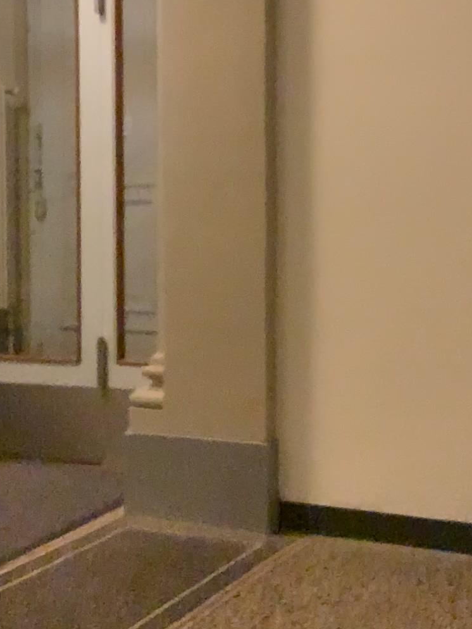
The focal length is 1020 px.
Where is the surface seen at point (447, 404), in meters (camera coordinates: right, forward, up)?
(0.64, 3.07, -0.27)

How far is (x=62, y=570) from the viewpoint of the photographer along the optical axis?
2.93 metres

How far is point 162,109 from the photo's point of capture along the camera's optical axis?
3.36 metres

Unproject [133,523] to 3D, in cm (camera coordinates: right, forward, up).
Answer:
(-32, 335, -66)

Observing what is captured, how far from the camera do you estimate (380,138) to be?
309 centimetres

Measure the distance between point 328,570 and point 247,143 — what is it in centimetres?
131

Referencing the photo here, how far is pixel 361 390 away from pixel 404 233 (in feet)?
1.67

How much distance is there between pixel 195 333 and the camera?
3367 mm

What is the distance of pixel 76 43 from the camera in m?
4.07

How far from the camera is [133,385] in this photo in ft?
13.6

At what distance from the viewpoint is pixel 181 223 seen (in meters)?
3.36

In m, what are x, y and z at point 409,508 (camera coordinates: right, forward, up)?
(0.53, 3.14, -0.59)

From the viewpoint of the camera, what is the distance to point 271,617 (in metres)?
2.57

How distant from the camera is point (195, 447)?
11.1 feet
